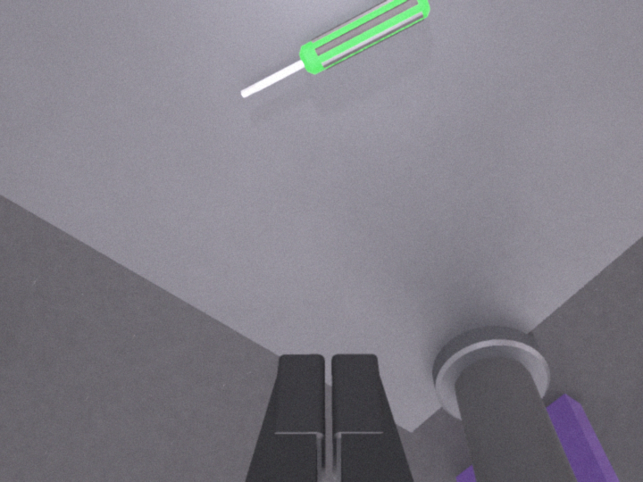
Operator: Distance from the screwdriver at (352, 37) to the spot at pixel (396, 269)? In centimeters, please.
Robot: ~17.3cm.
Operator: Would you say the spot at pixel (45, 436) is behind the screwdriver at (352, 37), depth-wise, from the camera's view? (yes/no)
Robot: Yes.
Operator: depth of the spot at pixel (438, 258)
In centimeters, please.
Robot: ~43.3cm.
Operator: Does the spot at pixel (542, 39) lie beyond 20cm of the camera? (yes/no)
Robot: Yes.
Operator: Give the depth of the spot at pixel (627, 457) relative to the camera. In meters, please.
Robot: ~1.800m.
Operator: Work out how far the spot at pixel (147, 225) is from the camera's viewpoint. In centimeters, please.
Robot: ~42.3cm.
